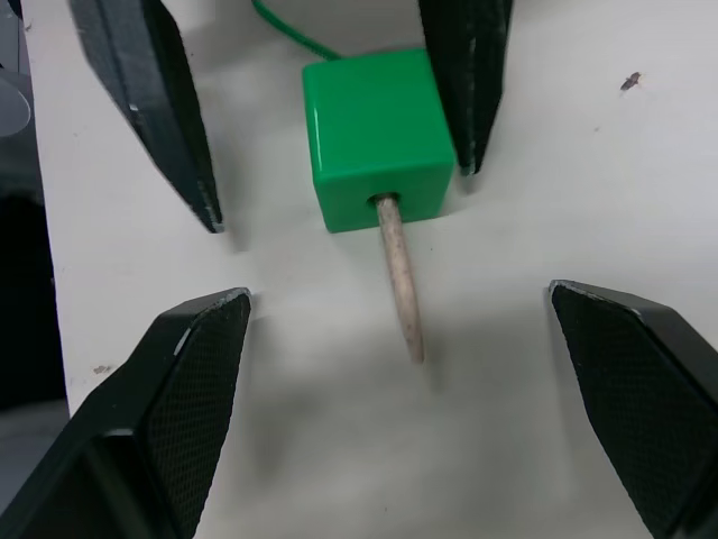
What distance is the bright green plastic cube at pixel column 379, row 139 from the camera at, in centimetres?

8.9 centimetres from the camera.

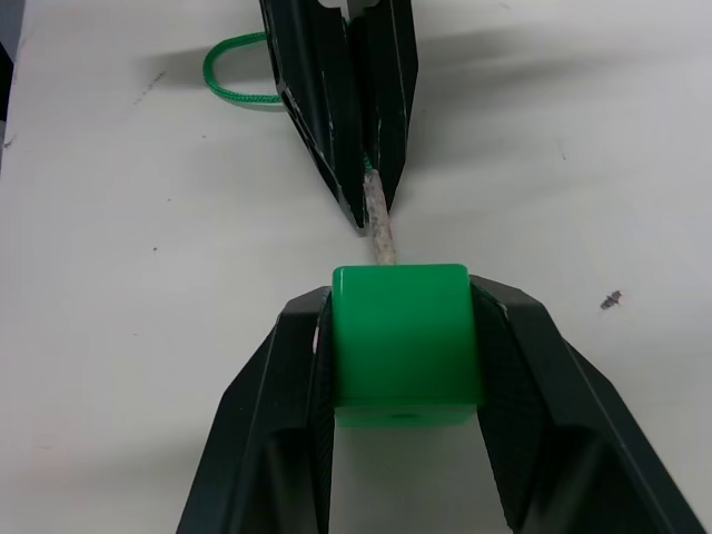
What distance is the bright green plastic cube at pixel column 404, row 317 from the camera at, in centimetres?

8.1 centimetres from the camera.

